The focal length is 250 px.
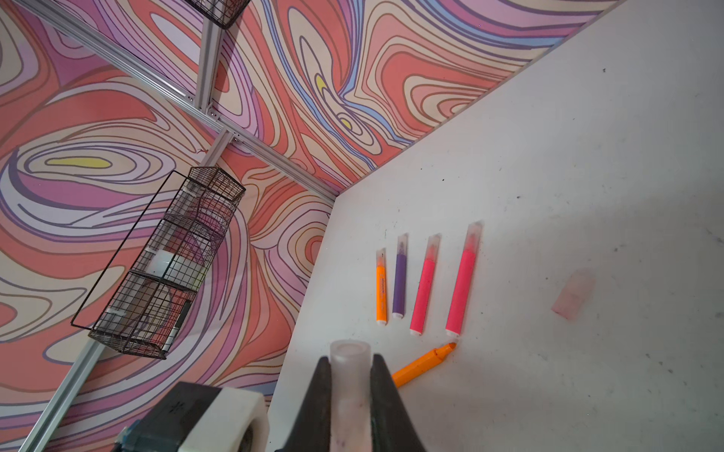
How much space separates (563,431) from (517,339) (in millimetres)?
66

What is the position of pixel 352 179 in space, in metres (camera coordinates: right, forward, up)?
(0.014, 0.806, 0.136)

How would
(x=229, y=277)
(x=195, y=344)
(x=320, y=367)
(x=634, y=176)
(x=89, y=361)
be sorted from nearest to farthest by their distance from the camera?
1. (x=320, y=367)
2. (x=634, y=176)
3. (x=89, y=361)
4. (x=195, y=344)
5. (x=229, y=277)

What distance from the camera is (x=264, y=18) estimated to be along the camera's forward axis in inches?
19.40

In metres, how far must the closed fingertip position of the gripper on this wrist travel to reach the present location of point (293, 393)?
0.525

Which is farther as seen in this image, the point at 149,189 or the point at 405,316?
the point at 149,189

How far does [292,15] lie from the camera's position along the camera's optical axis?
0.473 m

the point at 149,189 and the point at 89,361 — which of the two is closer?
the point at 89,361

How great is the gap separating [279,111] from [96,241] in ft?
1.624

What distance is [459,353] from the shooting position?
0.279 m

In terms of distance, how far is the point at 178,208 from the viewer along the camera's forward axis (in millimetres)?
619

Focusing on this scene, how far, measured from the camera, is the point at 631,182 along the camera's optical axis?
0.728 ft

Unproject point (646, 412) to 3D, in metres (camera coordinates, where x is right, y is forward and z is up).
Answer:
(0.194, 0.164, -0.114)

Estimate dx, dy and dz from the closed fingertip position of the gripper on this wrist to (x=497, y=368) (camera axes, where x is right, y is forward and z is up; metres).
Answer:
(0.146, 0.149, -0.079)

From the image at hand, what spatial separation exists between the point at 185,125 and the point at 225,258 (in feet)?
1.188

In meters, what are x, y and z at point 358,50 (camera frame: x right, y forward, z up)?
(0.021, 0.486, 0.315)

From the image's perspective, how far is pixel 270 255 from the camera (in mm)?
742

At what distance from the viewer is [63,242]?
0.519 meters

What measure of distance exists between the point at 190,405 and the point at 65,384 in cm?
60.0

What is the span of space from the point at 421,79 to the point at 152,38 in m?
0.624

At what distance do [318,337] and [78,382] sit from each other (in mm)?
445

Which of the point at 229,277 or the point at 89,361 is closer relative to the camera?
the point at 89,361

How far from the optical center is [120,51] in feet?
2.085

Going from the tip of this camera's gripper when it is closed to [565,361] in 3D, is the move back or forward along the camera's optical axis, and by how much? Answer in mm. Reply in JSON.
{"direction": "forward", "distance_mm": 112}

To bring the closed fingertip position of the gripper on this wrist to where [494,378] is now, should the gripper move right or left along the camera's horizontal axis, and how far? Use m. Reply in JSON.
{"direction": "right", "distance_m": 0.142}

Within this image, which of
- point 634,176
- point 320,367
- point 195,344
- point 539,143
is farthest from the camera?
point 195,344

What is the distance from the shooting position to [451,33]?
417 mm
